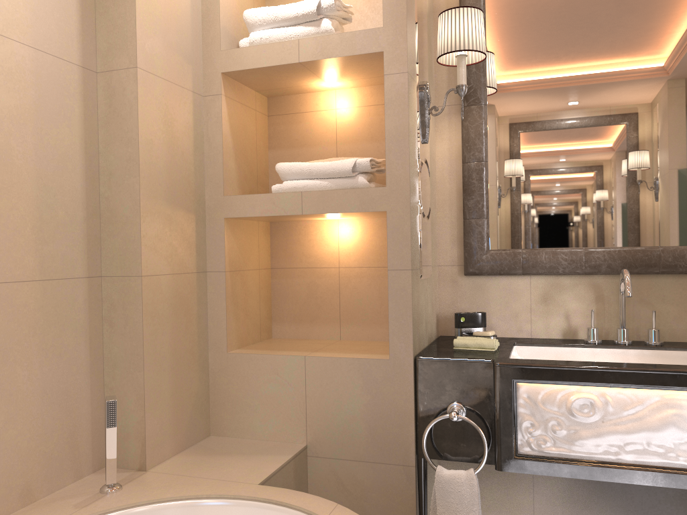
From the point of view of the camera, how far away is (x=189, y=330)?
2.06 meters

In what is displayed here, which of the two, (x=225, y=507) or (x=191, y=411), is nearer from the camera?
(x=225, y=507)

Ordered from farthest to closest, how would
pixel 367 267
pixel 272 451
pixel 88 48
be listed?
pixel 367 267 > pixel 272 451 > pixel 88 48

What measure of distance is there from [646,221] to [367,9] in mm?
1323

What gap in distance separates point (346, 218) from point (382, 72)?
558 mm

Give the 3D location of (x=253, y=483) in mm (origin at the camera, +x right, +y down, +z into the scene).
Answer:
(-260, 652, 1712)

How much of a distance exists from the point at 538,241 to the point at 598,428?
0.76 metres

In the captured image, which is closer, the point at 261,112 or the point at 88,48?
the point at 88,48

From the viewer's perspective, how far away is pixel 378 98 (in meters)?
2.34

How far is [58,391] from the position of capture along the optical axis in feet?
5.57

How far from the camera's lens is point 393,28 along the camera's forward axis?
6.35 feet

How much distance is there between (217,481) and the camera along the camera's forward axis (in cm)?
173

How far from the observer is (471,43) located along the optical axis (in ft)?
6.63

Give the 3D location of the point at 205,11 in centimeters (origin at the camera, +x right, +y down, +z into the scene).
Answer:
(-50, -90, 216)

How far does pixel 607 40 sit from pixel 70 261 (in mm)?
1983

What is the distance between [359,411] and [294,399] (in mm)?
238

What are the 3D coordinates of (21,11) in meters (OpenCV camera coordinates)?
(-0.87, -0.66, 1.60)

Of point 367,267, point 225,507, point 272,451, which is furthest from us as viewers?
point 367,267

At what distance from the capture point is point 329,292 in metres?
2.42

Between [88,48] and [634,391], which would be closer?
[634,391]

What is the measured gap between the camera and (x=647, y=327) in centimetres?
216

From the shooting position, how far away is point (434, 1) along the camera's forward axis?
2388 mm

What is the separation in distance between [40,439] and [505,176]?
1793mm
